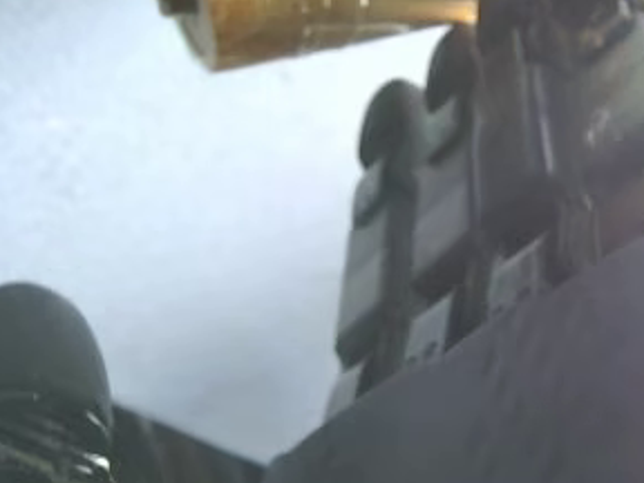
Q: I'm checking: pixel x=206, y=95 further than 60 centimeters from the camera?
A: nope
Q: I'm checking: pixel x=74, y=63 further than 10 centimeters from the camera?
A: yep
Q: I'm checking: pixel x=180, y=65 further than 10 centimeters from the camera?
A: yep
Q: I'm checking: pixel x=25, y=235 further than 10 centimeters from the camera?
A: yep
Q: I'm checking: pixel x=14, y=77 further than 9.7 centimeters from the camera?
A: yep
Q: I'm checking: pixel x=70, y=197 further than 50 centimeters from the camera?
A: nope
